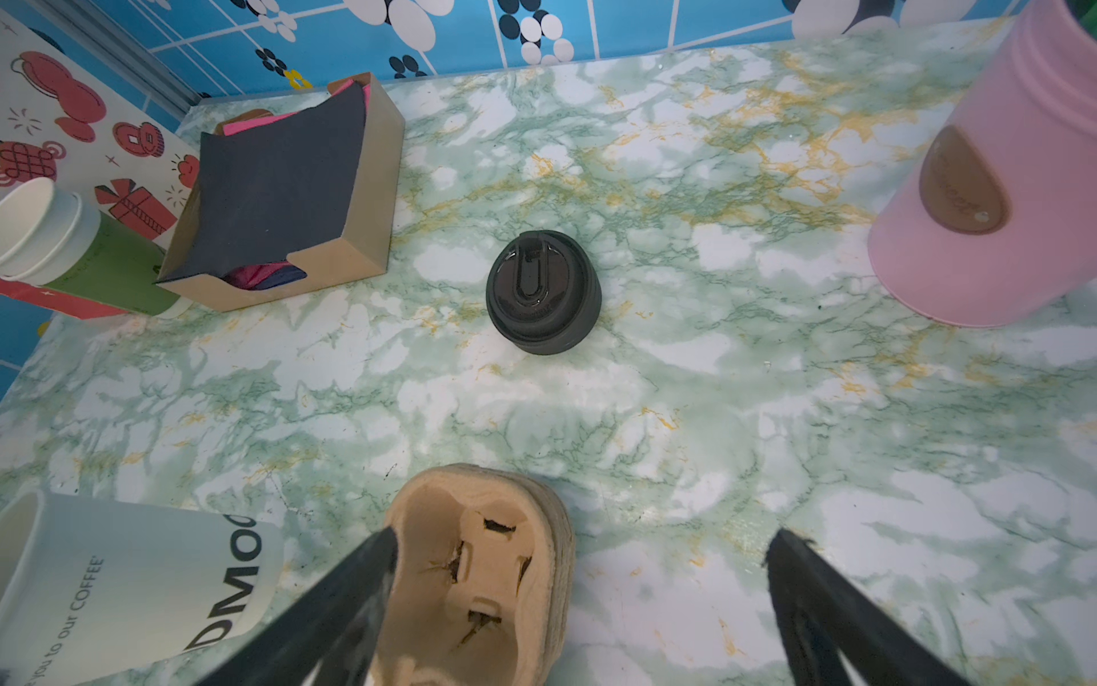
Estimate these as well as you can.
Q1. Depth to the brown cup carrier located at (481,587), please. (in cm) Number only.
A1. 23

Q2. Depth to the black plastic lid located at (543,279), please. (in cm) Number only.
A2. 29

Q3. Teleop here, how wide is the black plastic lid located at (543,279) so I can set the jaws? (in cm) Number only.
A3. 9

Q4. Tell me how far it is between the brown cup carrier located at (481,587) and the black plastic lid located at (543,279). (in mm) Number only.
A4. 192

